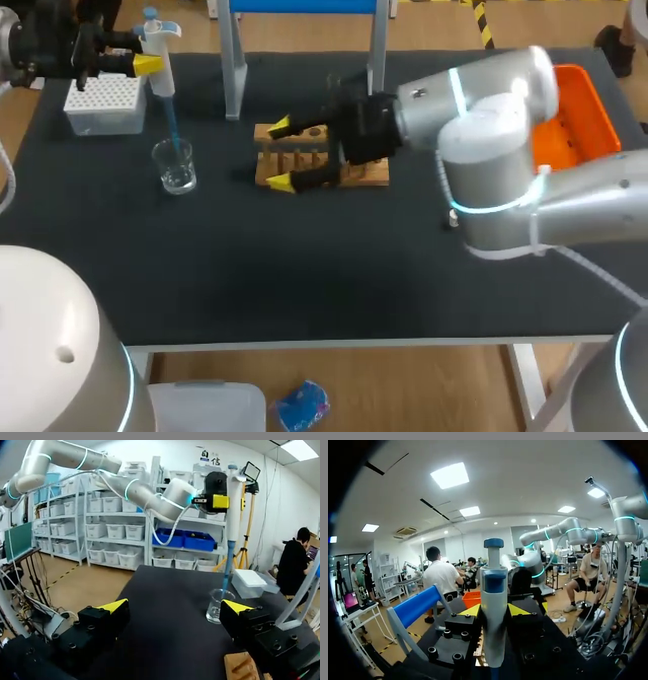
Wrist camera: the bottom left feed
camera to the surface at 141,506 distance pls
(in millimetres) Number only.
484
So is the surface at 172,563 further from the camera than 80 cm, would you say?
Yes.
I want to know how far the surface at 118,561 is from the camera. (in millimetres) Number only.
1985
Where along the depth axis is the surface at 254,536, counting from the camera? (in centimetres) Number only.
192.5
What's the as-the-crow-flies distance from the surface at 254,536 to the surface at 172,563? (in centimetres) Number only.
166.5
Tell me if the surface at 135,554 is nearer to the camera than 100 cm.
No.
